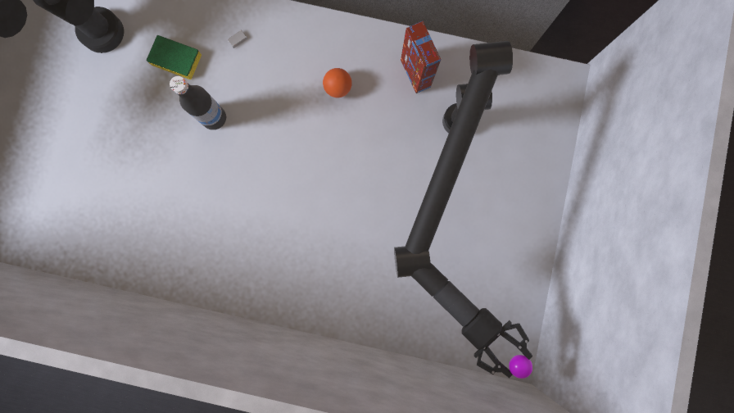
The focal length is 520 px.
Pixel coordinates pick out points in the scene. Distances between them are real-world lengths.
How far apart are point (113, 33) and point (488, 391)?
112.4cm

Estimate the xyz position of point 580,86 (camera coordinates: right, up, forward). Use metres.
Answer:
(0.503, 0.283, 1.214)

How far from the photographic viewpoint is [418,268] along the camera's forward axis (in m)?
0.911

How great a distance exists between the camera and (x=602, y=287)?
90.8 cm

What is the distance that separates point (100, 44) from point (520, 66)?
0.978 m

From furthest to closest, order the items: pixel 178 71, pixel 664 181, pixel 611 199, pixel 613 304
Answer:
pixel 178 71 → pixel 611 199 → pixel 613 304 → pixel 664 181

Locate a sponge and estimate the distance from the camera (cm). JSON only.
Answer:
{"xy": [174, 56], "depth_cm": 118.8}

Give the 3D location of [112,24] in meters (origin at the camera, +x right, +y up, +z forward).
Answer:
(-0.588, 0.421, 1.191)

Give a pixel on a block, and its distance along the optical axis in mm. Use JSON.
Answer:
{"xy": [237, 38], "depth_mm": 1212}

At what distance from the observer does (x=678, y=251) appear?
70.9 cm

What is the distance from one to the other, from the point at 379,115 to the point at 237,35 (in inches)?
15.12

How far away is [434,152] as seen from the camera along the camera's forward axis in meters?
1.196

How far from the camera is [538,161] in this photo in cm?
119.5

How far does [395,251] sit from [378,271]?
0.259 metres

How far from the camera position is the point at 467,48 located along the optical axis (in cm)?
122.3

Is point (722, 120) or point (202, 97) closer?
point (722, 120)

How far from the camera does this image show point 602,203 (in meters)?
0.984

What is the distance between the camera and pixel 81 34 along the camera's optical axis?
1.189 metres

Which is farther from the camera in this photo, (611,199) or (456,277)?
(456,277)

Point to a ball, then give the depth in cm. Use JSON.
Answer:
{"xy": [520, 366], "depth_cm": 87.7}
